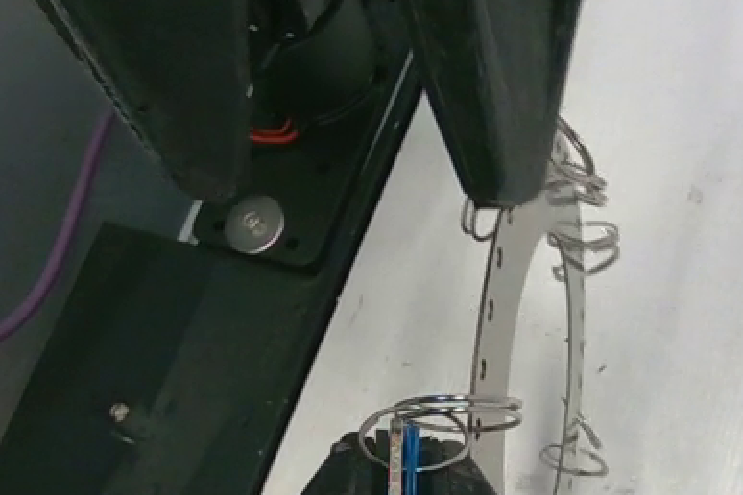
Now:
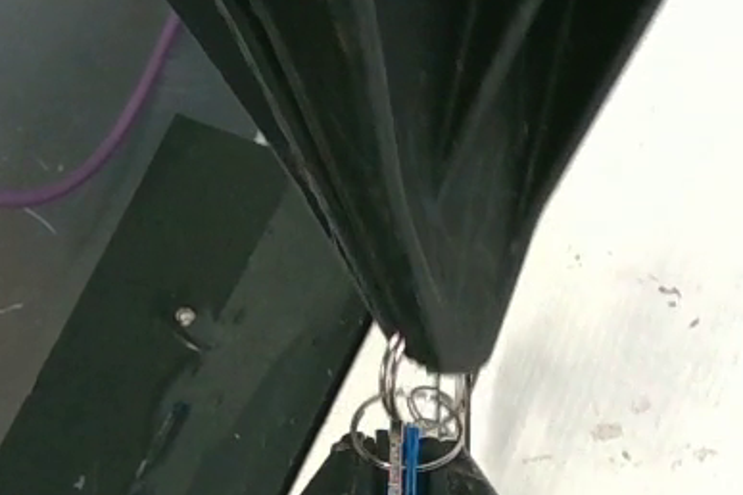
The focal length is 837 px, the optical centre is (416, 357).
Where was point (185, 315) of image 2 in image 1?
[119, 410]
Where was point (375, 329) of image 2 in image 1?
[301, 405]
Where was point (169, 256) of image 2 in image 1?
[102, 355]
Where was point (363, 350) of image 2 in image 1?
[289, 429]
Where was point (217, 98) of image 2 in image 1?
[141, 203]
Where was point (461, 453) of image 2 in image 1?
on the gripper
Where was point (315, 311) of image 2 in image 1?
[243, 394]
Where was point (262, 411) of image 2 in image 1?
out of view
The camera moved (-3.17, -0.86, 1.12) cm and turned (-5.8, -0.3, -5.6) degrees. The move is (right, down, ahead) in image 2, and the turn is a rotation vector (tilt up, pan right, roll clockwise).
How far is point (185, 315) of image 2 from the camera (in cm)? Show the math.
In image 1: (119, 410)
Lens distortion: small
Corrected for the turn = (119, 410) rotated by (5.8, 0.3, 5.6) degrees = (124, 296)
Parallax in x = 124 - 185 = -61 px
Pixels from centre = 124 - 416 = -292 px
Depth = (focal length * move right - pixels from centre * move ahead) / parallax = (837 * (-3.17) - (-292) * 1.12) / (-61) = (-2653.29 - (-327.04)) / (-61) = -2326.25 / (-61) = 38.1 cm
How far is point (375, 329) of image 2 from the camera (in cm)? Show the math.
In image 1: (301, 405)
Lens distortion: small
Corrected for the turn = (301, 405) rotated by (5.8, 0.3, 5.6) degrees = (305, 309)
Parallax in x = 305 - 375 = -70 px
Pixels from centre = 305 - 416 = -111 px
Depth = (focal length * move right - pixels from centre * move ahead) / parallax = (837 * (-3.17) - (-111) * 1.12) / (-70) = (-2653.29 - (-124.32)) / (-70) = -2528.97 / (-70) = 36.1 cm
